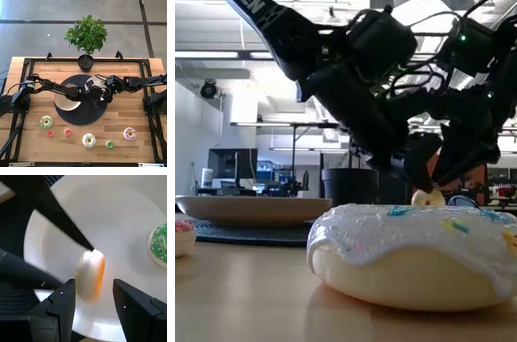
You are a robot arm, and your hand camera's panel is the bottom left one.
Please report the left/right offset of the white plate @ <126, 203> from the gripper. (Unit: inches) 1.7 inches to the right, more or less.
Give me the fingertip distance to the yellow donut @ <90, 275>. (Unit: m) Around 0.014 meters to the yellow donut @ <90, 275>.
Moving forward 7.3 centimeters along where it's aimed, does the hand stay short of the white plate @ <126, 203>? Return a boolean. True
